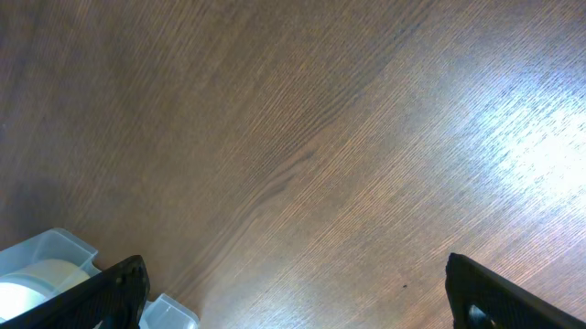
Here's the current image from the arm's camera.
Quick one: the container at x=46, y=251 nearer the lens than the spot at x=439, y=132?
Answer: No
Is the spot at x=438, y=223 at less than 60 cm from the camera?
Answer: Yes
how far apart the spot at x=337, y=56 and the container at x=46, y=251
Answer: Roughly 43.6 cm in a straight line.
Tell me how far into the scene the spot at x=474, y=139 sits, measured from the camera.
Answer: I'd estimate 29.5 cm.
